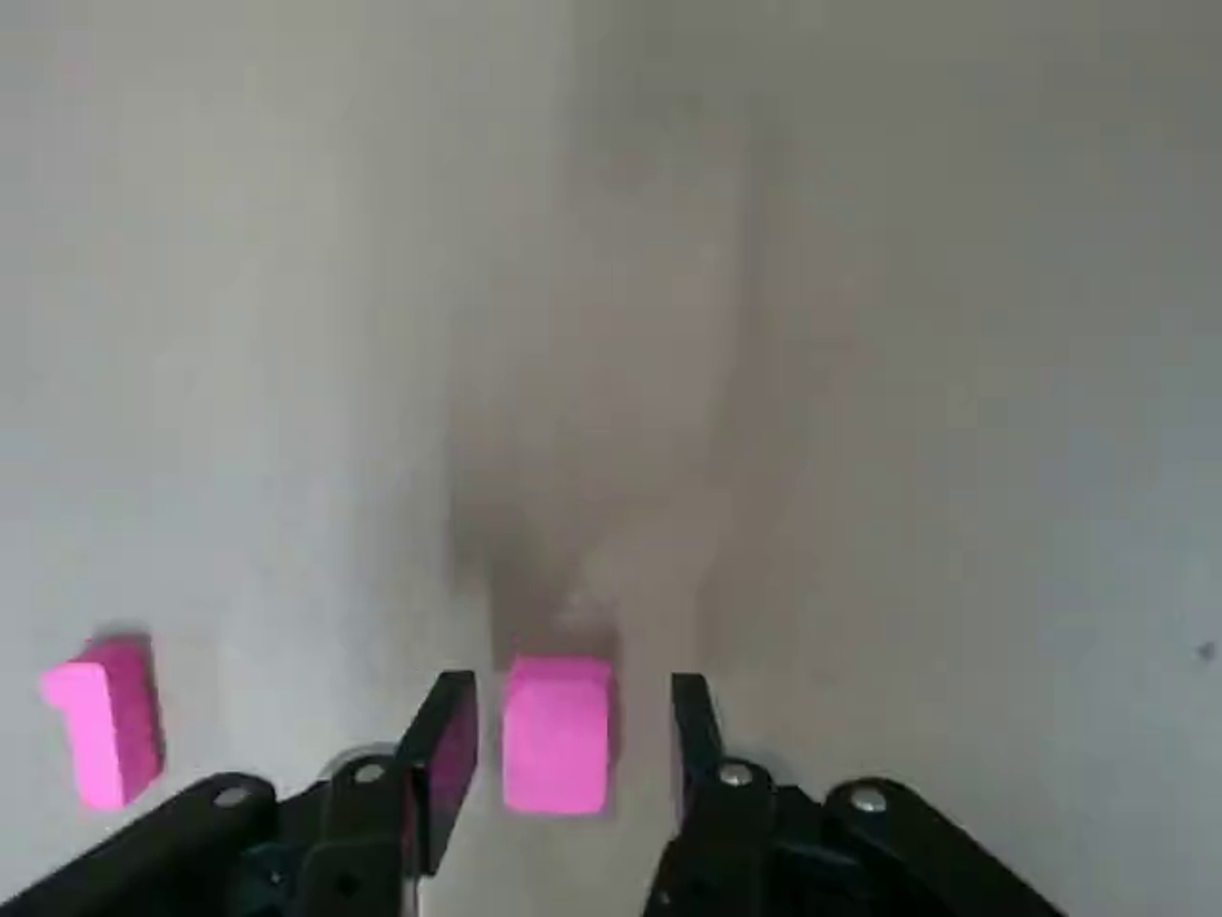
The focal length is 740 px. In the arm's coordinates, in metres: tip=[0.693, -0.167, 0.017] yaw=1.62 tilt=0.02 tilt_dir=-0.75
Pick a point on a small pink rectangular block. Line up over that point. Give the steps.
Small pink rectangular block: at (554, 736)
Going straight down, the gripper lands at: (578, 691)
Error right in the picture ≈ -0.006 m
Error up in the picture ≈ -0.011 m
Picture right, in the arm's axes = (cos(yaw), sin(yaw)) = (cos(1.62), sin(1.62)) = (-0.049, 0.999)
Picture up, in the arm's axes = (-sin(yaw), cos(yaw)) = (-0.999, -0.049)
Move = error right · picture right + error up · picture up = -0.006 · (-0.049, 0.999) + (-0.011) · (-0.999, -0.049) = (0.011, -0.005) m
New position = tip + move = (0.693, -0.167) + (0.011, -0.005) = (0.704, -0.172) m
Distance to move = √(0.011² + (-0.005)²) = 0.012 m
Lined up before the move (within 0.02 m)? 0.012 < 0.02, so yes
